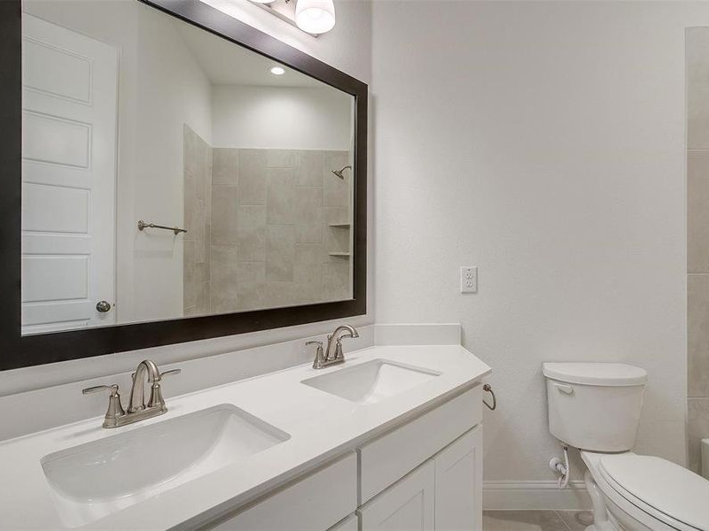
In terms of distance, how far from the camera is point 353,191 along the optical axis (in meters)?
1.63

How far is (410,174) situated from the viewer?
5.71ft

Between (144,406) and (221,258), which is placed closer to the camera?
(144,406)

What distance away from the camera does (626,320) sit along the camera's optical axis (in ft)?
5.74

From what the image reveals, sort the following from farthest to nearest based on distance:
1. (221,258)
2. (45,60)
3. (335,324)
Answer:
(335,324)
(221,258)
(45,60)

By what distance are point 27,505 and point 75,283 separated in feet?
1.56

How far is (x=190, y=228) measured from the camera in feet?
3.67

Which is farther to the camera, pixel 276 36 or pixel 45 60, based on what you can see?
pixel 276 36

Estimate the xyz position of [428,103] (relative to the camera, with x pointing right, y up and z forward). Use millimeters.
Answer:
(343, 757, 1739)

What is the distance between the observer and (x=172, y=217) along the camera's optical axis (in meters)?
1.07

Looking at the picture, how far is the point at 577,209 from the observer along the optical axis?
1.75 metres

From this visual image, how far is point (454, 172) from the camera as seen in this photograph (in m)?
1.75

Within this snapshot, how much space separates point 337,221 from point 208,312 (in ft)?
2.15

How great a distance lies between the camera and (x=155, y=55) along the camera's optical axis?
1.02 metres

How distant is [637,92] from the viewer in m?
1.75

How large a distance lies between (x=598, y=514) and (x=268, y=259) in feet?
5.33

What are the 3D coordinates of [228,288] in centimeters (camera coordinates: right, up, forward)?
(-41, -8, 120)

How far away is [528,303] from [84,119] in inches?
70.6

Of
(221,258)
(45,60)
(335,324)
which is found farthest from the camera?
(335,324)

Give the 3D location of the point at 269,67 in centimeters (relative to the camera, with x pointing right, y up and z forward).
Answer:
(-30, 70, 131)

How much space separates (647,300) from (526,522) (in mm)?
1143

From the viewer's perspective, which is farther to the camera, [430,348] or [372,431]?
[430,348]

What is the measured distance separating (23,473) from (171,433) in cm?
27
